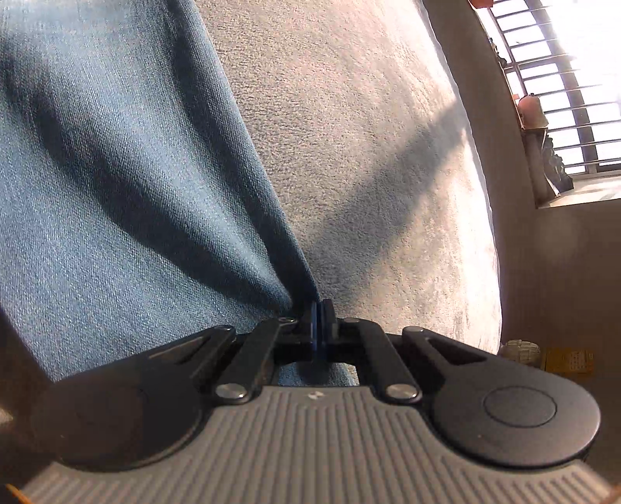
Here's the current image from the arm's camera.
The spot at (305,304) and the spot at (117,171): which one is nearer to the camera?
The spot at (117,171) is nearer the lens.
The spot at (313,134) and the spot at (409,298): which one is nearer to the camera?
The spot at (313,134) is nearer the lens.
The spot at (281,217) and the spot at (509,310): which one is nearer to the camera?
The spot at (281,217) is nearer the lens.
